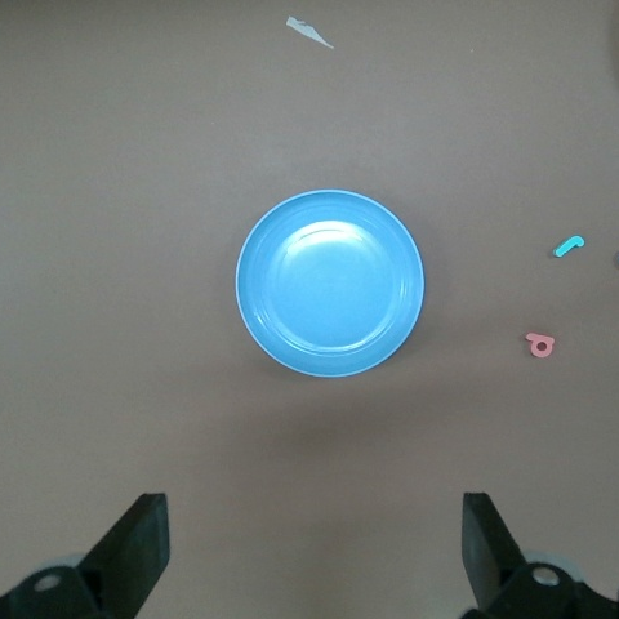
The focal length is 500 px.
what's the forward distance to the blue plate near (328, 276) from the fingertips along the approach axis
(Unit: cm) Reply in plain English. Depth-wise, along the approach, the blue plate lies in front of the fingers by 38.6cm.
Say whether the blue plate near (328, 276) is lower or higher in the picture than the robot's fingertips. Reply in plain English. The blue plate near (328, 276) is higher in the picture.
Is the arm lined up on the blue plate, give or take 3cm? no
